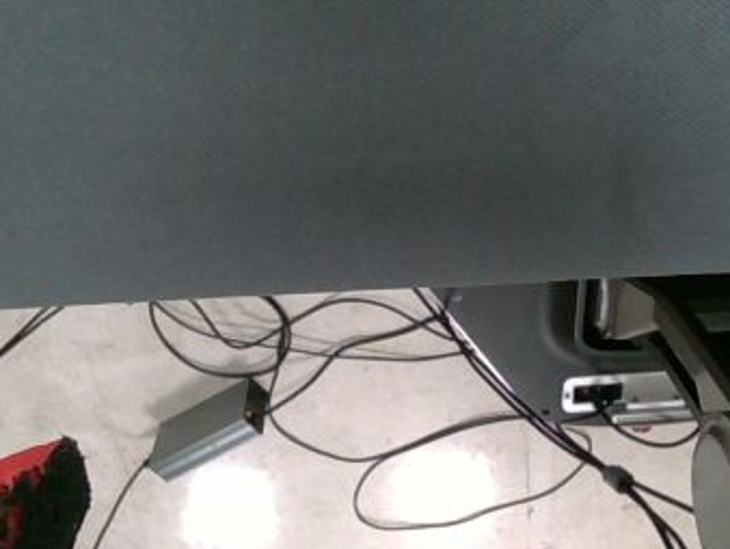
measured depth of the spot at (709, 228): 19.9 centimeters
spatial distance the spot at (709, 228) to the spot at (629, 150): 3.1 centimeters
foreground pick, the spot at (664, 16) vs the spot at (102, 446): The spot at (664, 16)
measured depth of the spot at (288, 385): 139.8 centimeters
lens-to-spot at (726, 115) distance: 18.2 centimeters
range to the spot at (273, 437): 147.0 centimeters
